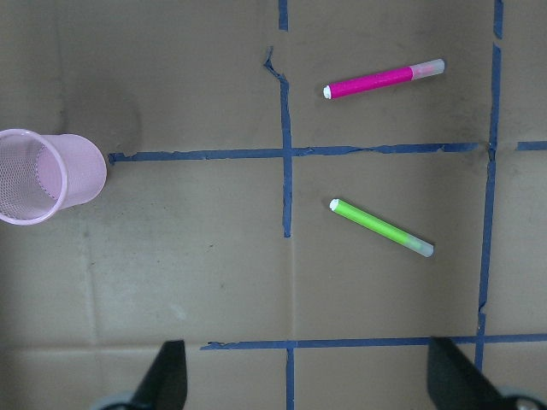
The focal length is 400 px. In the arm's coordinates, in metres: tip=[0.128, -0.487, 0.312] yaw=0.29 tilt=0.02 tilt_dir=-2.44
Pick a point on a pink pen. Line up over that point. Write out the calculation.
Pink pen: pixel (367, 83)
Spot straight below the gripper: (289, 227)
Offset right in the image ≈ 0.088 m
Offset up in the image ≈ 0.164 m
Image right, in the arm's axes = (cos(yaw), sin(yaw)) = (cos(0.29), sin(0.29)) = (0.958, 0.286)
Image up, in the arm's axes = (-sin(yaw), cos(yaw)) = (-0.286, 0.958)
Move = offset right × image right + offset up × image up = 0.088 × (0.958, 0.286) + 0.164 × (-0.286, 0.958) = (0.037, 0.182) m
New position = tip + move = (0.128, -0.487) + (0.037, 0.182) = (0.165, -0.305) m
Distance to move = √(0.037² + 0.182²) = 0.186 m
Already lined up (within 0.02 m)? 0.186 ≥ 0.02, so no
